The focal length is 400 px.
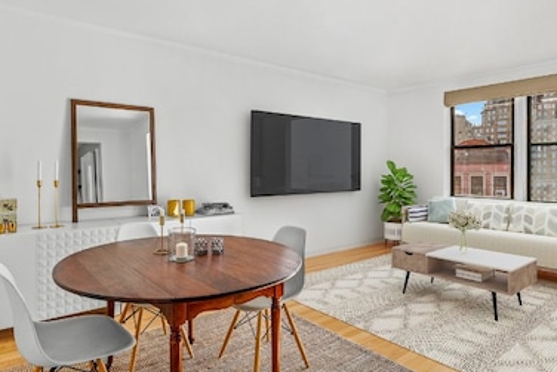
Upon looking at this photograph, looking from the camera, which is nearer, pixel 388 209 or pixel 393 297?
pixel 393 297

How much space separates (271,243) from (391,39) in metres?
2.64

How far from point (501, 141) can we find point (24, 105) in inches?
220

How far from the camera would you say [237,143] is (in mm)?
4629

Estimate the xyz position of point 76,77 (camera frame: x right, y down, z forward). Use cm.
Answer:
(-179, -96, 344)

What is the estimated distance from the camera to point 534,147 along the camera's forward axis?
5318 millimetres

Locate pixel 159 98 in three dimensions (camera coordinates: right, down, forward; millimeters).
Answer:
(-1208, -886, 3969)

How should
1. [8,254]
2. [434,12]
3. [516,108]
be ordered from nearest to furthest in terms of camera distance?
[8,254] < [434,12] < [516,108]

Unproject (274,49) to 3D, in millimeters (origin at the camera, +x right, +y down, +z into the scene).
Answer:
(-49, -1488, 4316)

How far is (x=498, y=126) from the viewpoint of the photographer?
5.58 meters

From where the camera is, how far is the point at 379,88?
6.30 metres

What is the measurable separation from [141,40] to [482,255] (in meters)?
3.77

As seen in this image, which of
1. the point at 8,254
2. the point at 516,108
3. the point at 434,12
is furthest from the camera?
the point at 516,108

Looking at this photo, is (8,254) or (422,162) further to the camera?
(422,162)

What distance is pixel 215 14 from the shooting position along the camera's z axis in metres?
3.30

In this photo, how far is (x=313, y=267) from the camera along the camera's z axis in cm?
491

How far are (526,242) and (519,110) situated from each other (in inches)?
73.3

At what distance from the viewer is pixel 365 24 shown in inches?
142

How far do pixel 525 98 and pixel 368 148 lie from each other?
2.11 metres

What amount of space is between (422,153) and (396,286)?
2.72 m

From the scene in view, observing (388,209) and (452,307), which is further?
(388,209)

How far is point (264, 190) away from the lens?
482 centimetres

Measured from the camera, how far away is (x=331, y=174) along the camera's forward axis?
220 inches
